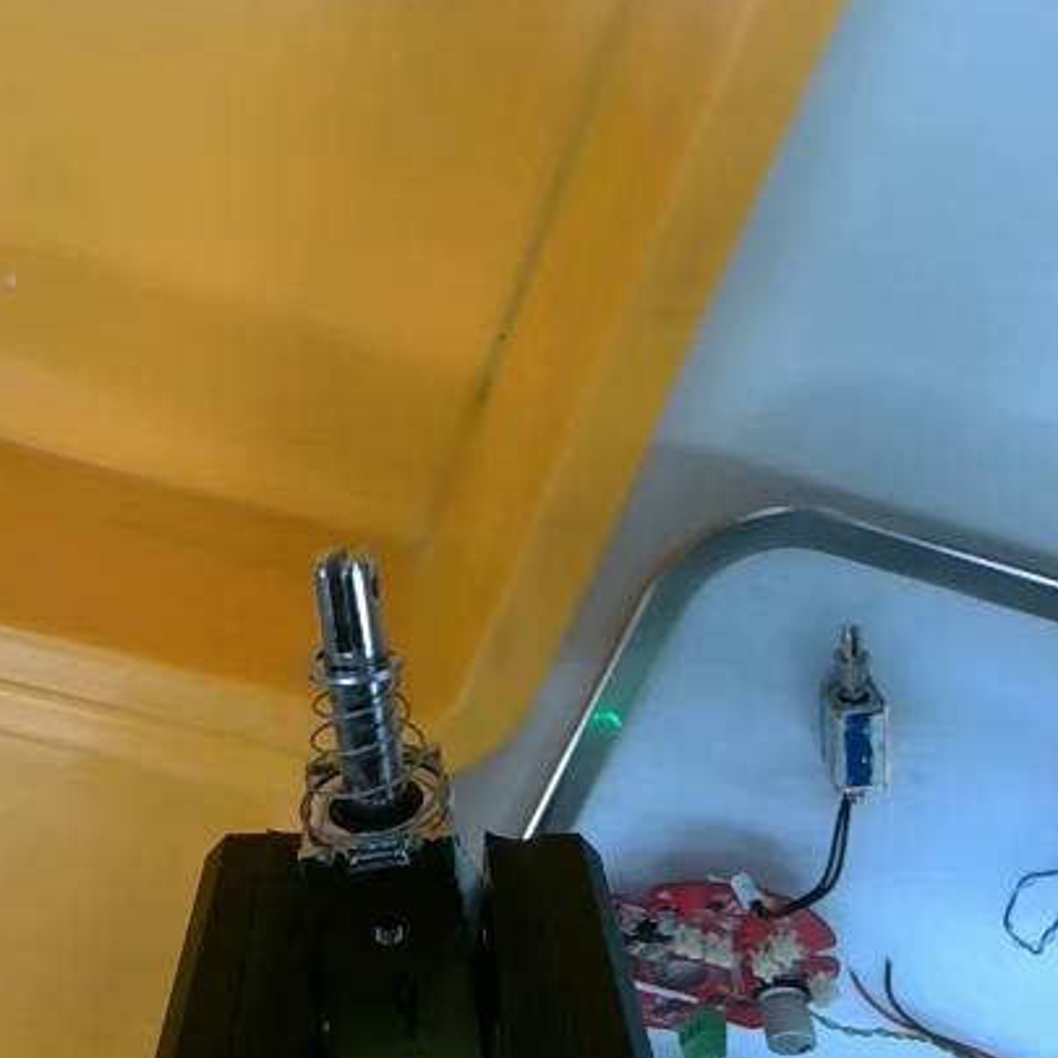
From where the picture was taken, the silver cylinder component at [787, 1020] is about 33.1cm away.
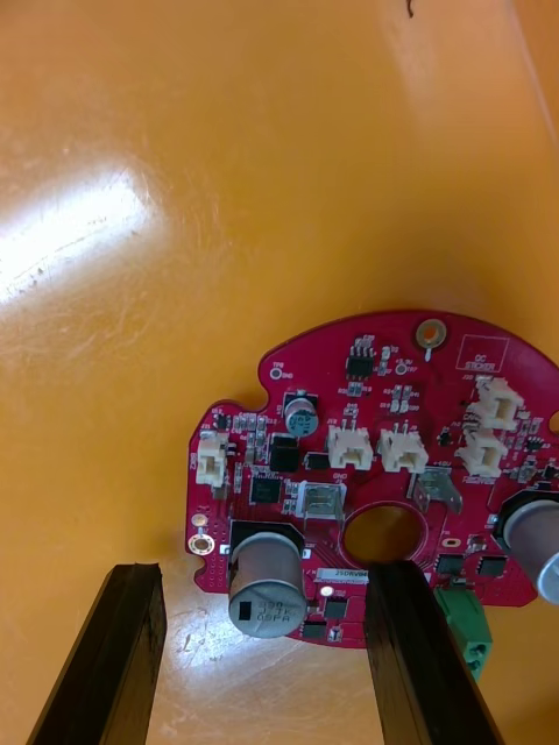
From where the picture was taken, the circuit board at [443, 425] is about 9.6cm away.
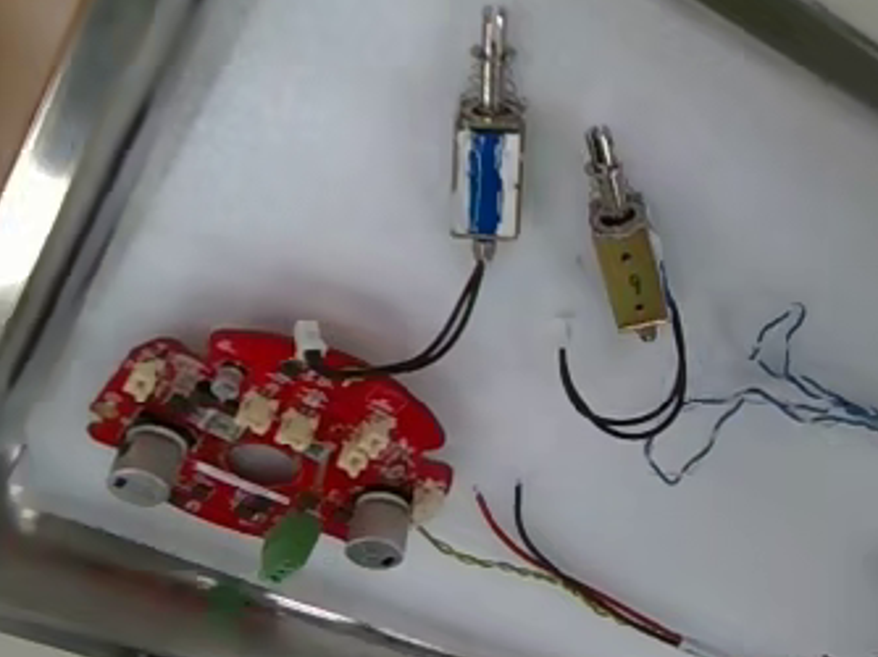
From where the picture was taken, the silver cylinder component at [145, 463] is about 25.7cm away.
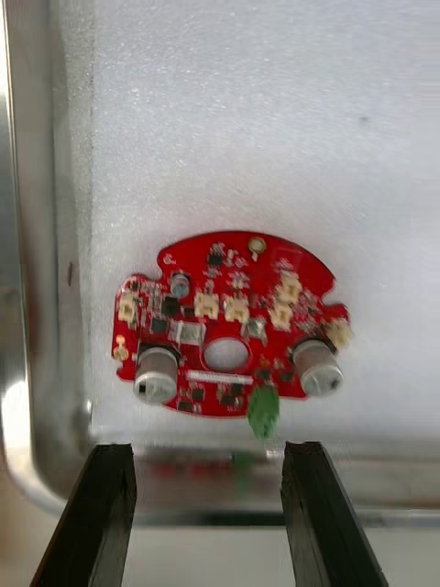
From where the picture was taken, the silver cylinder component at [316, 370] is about 13.6cm away.
